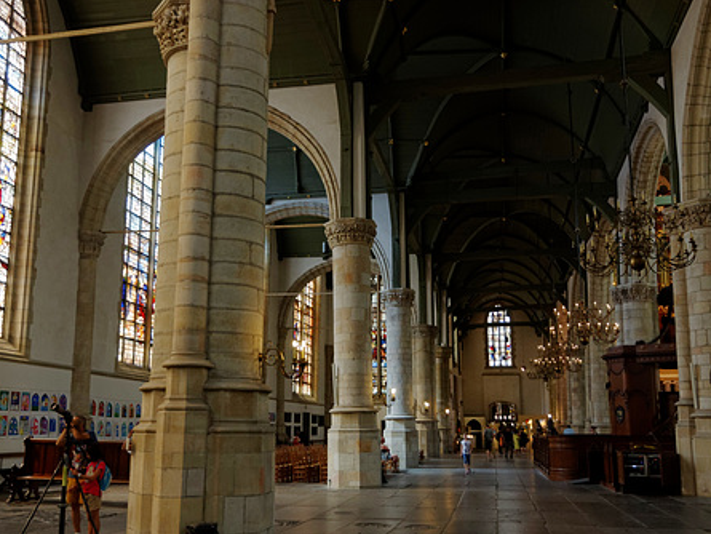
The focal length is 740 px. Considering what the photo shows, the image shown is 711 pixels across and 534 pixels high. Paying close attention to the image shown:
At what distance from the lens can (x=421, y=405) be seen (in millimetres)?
28485

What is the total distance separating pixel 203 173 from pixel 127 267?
1491cm

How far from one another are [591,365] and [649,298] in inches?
233

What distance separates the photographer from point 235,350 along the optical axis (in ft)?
24.7

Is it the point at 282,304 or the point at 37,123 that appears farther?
the point at 282,304

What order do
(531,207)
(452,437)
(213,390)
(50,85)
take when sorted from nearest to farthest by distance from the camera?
(213,390) < (50,85) < (531,207) < (452,437)

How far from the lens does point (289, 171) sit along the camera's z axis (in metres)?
24.7

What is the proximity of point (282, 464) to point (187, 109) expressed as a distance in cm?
1217

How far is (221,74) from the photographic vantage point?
8.00m

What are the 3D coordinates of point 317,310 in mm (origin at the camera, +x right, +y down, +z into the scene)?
(-1992, 2281, 38282)

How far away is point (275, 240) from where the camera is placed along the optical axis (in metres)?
32.3

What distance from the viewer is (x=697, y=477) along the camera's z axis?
44.7 feet

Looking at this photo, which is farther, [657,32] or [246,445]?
[657,32]

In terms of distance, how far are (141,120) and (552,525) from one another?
1475 cm

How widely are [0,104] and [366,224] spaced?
28.4 feet

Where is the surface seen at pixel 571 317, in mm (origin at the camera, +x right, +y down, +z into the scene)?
(5778, 1353, 19891)

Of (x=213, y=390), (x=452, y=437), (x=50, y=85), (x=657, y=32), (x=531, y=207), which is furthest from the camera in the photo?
(x=452, y=437)

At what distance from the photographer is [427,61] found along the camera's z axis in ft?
66.2

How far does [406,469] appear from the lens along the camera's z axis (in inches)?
872

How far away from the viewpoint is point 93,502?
748cm

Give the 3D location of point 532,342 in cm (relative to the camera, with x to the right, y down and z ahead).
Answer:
(1420, 609, 5939)

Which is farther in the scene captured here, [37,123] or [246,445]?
[37,123]

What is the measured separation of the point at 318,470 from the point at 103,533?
978 cm
